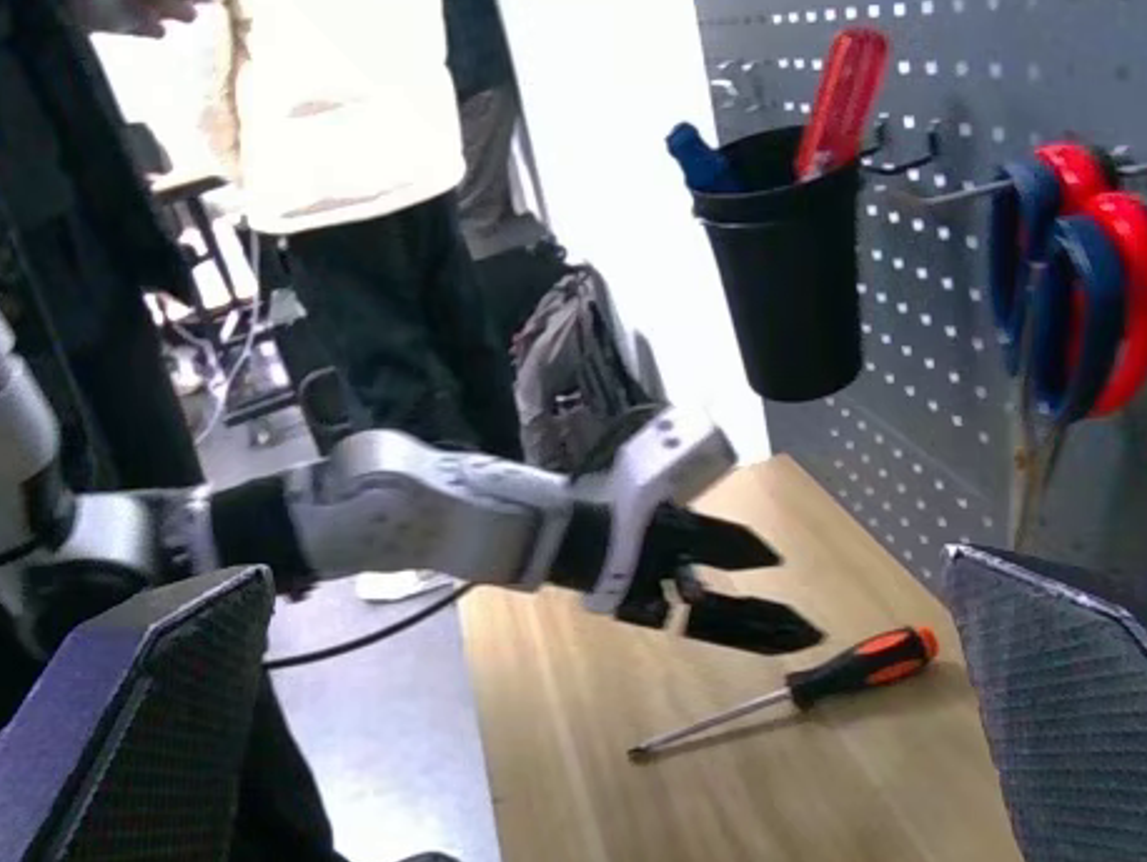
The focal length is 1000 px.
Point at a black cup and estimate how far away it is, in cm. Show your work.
Position in the image: (780, 236)
Edge pixels: (720, 265), (855, 265)
Size in pixels = 855 - 720 = 135 px
Actual size ≈ 6.1 cm
Depth = focal length × actual size / size in pixels = 1000 × 6.1 / 135 = 45.2 cm
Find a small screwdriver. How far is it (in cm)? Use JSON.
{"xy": [880, 662], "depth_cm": 53.9}
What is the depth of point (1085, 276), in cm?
30.3
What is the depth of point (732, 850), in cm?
46.9
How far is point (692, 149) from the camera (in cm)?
44.0
